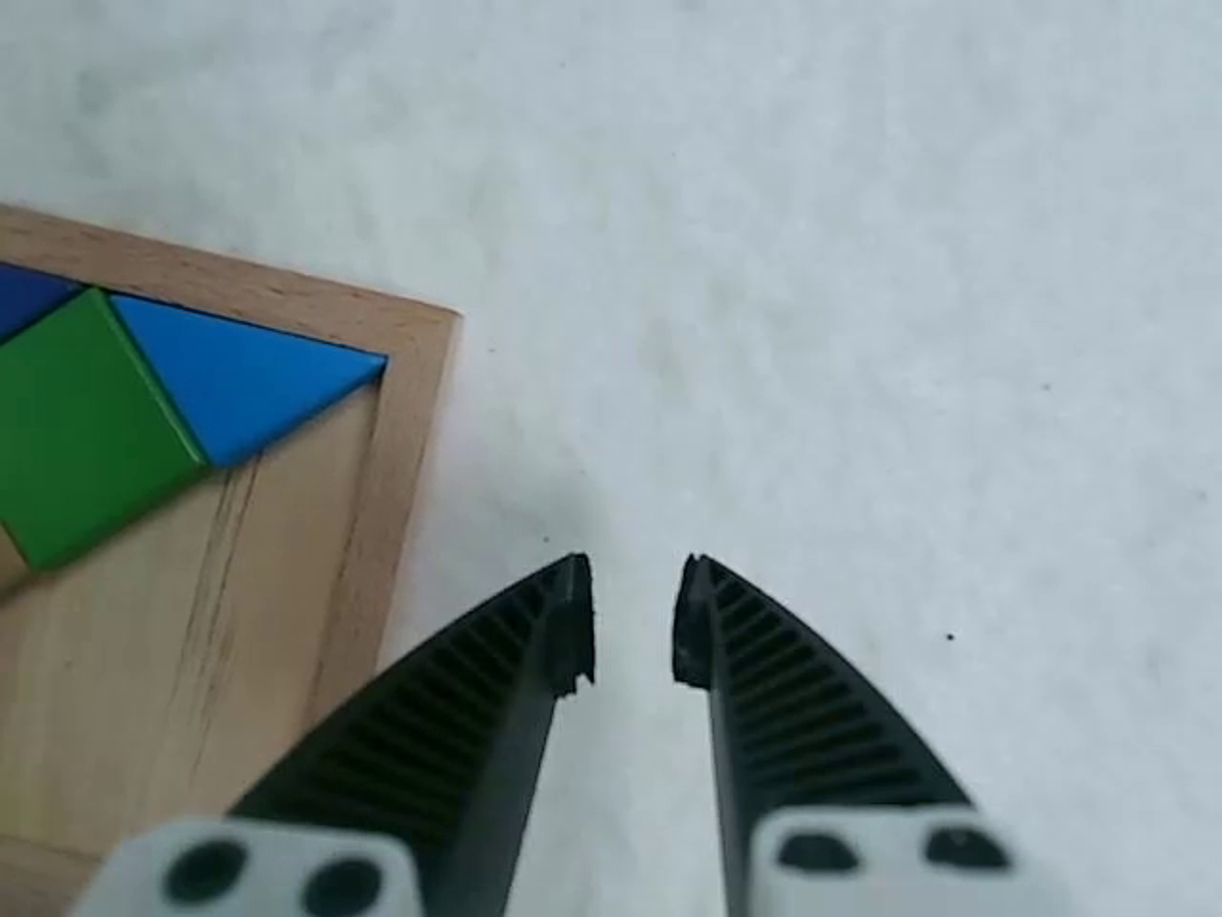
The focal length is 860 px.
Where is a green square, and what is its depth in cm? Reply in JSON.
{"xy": [96, 444], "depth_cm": 14.1}
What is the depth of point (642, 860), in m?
0.152
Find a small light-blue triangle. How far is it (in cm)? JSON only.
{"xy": [243, 383], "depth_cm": 14.2}
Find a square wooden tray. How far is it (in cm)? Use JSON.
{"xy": [176, 658], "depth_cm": 15.2}
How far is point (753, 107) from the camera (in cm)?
15.0
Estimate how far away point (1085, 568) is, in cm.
15.0
